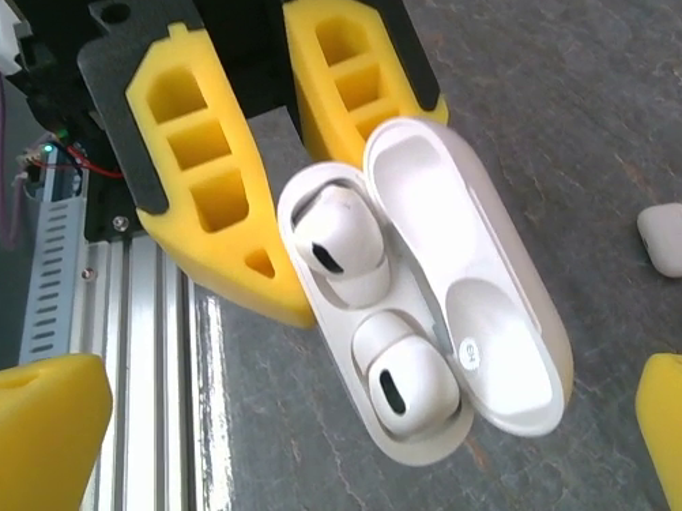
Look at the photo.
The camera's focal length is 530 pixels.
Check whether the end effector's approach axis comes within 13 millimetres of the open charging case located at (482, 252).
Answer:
nope
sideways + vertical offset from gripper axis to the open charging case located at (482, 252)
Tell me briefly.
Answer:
You'd move 1.8 centimetres right and 2.2 centimetres up.
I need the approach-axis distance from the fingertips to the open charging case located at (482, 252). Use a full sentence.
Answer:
In the gripper's forward direction, the gap from the tips to the open charging case located at (482, 252) measures 0.7 centimetres.
